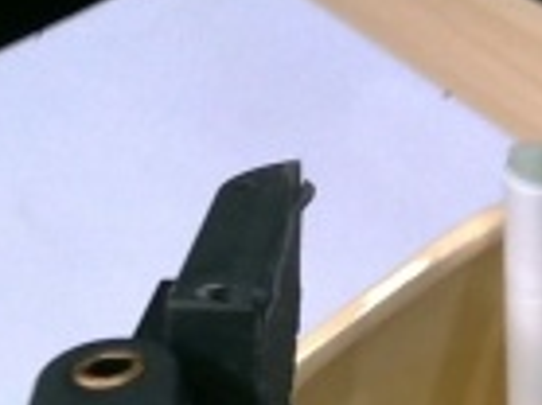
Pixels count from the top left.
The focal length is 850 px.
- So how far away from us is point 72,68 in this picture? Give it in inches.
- Maybe 17.5 inches.
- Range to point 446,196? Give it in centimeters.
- 32.4 centimeters or so.
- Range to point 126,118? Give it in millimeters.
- 404 millimeters or so.
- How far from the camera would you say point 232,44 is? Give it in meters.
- Around 0.428 meters.
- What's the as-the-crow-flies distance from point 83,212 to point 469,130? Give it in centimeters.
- Approximately 16.5 centimeters.
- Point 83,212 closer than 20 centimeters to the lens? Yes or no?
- no
